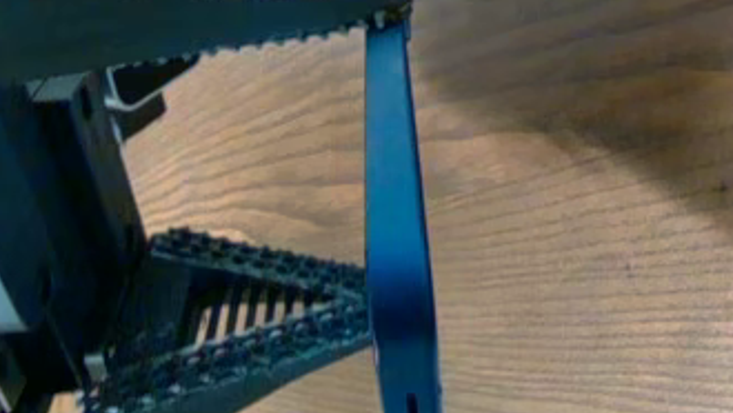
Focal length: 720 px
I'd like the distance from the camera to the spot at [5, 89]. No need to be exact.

about 15 centimetres

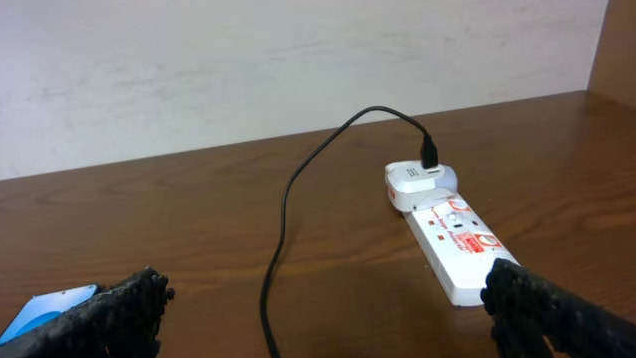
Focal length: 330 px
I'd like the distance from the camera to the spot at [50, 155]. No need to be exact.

about 60 centimetres

